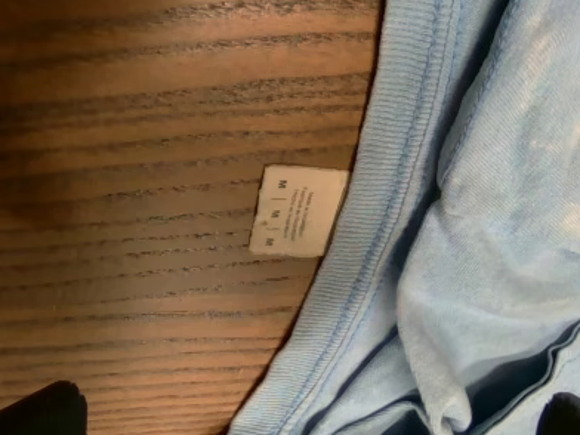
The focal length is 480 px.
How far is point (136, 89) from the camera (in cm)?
10.5
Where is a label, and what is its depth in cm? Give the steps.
Position in the image: (302, 191)
Edge pixels: (258, 204), (335, 219)
Size in the image = √((335 − 258)² + (219 − 204)²) = 78 px
Physical size ≈ 2.3 cm
Depth = focal length × physical size / size in the image = 480 × 2.3 / 78 = 14.2 cm
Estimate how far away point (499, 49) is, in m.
0.115
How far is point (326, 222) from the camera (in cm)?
13.8
